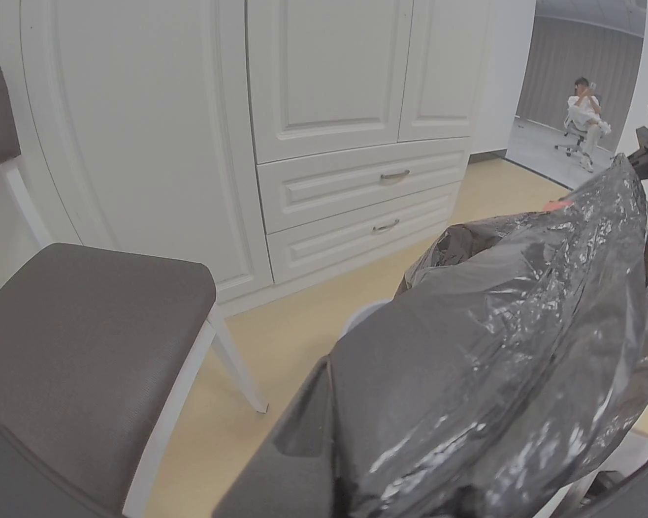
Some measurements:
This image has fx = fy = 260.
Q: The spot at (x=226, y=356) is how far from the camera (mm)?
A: 372 mm
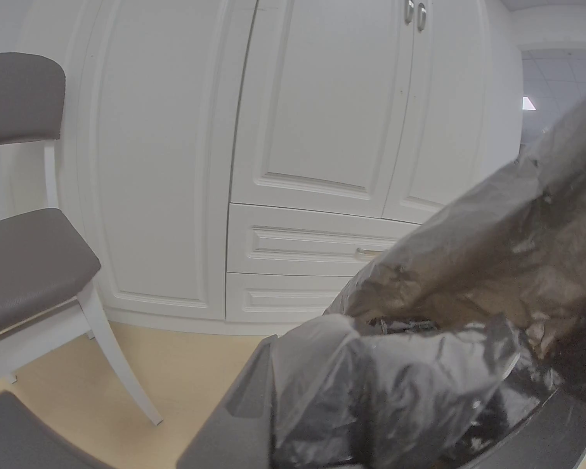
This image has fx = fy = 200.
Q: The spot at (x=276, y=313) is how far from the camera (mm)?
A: 593 mm
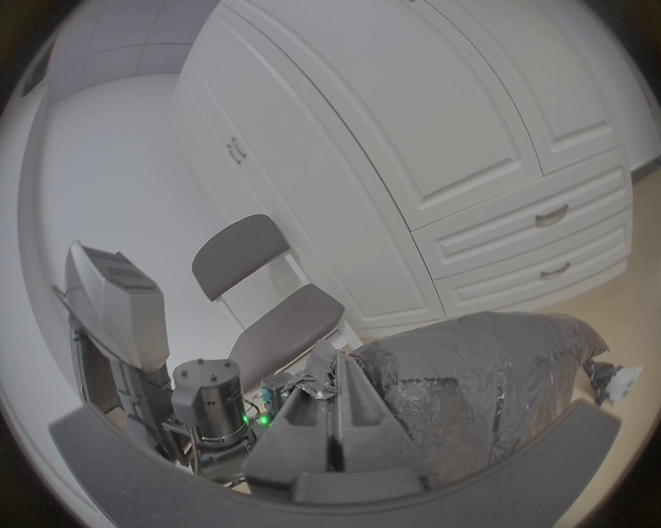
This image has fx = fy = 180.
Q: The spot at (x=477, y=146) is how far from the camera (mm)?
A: 290 mm
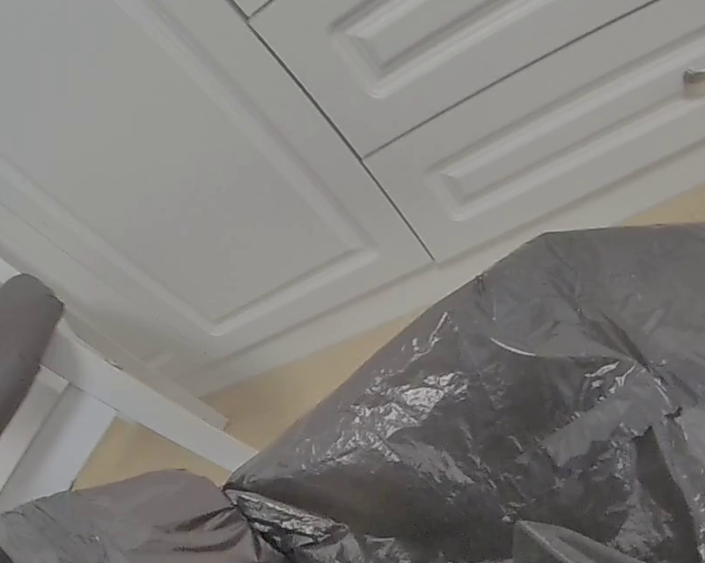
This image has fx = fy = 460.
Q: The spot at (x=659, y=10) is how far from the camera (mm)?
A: 363 mm
